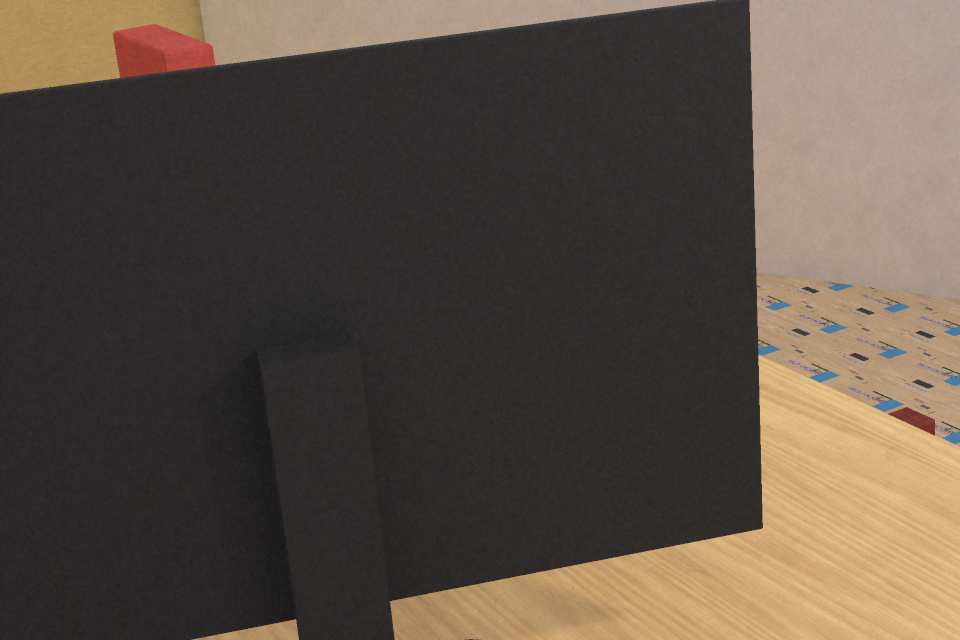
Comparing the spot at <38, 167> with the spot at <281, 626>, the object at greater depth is the spot at <281, 626>.
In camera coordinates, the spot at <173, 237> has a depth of 87 cm.
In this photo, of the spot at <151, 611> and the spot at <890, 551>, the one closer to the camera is the spot at <151, 611>.
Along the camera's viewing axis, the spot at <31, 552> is 91 cm out.
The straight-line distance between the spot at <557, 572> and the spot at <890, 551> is 25 cm.
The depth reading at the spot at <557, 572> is 119 cm.
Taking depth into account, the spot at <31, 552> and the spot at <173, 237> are 20 cm apart.
